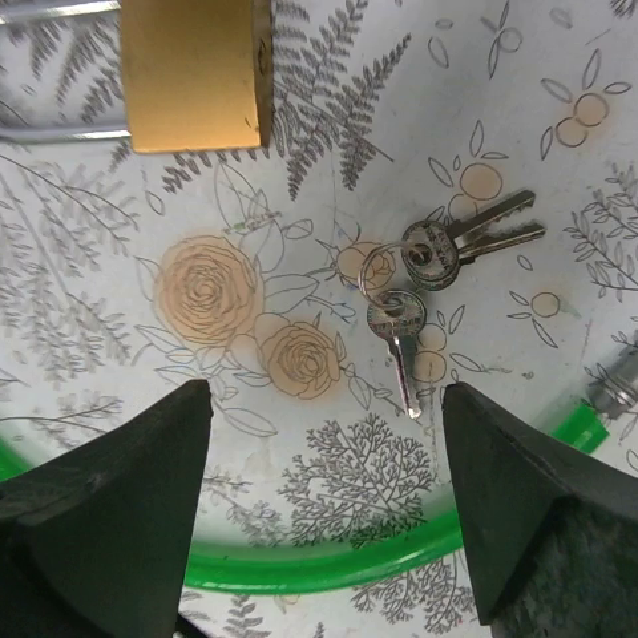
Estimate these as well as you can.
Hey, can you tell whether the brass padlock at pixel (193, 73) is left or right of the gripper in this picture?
left
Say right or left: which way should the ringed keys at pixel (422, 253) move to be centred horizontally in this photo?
left
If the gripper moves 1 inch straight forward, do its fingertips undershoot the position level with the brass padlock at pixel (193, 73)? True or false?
true
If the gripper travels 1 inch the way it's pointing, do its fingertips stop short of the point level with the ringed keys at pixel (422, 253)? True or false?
true
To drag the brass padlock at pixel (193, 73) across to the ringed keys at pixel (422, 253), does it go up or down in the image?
down
